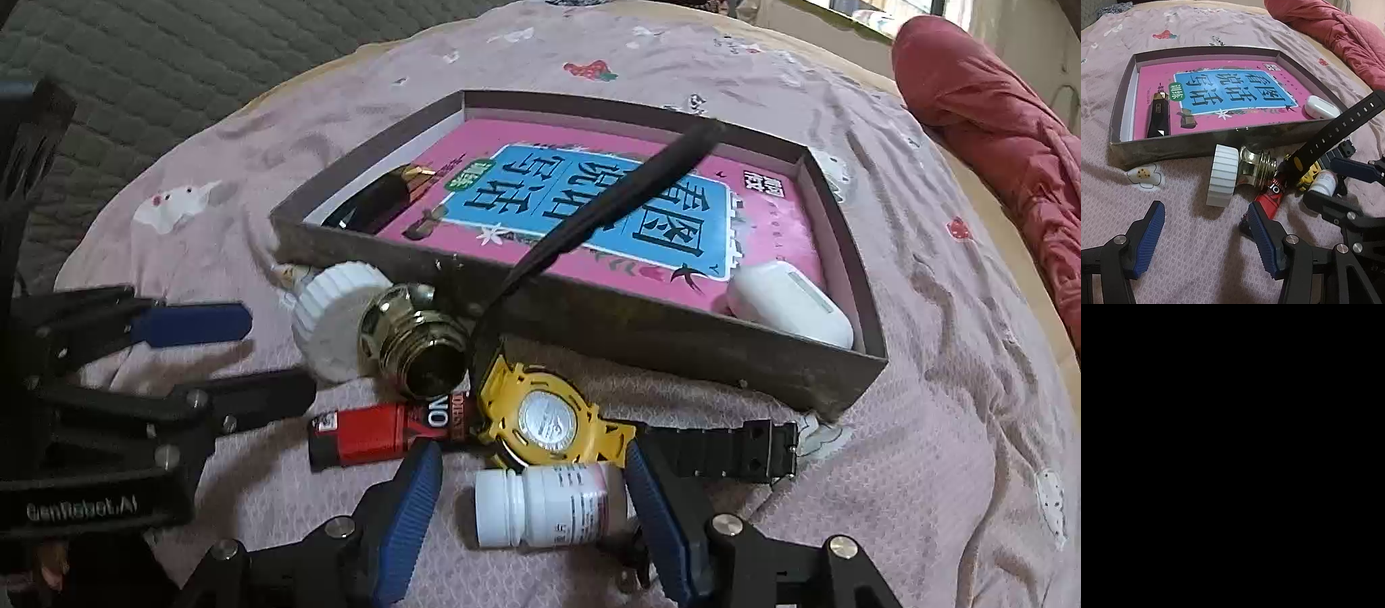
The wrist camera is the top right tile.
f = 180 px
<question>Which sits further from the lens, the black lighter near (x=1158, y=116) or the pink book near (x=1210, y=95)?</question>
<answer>The pink book</answer>
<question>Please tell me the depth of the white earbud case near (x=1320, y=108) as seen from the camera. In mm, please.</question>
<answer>226 mm</answer>
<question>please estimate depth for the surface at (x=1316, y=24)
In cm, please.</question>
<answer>72.1 cm</answer>
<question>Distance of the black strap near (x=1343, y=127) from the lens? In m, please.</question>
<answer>0.119 m</answer>
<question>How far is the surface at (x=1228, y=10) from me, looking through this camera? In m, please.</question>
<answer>0.743 m</answer>
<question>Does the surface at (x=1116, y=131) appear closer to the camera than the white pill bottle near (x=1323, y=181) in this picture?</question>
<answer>Yes</answer>
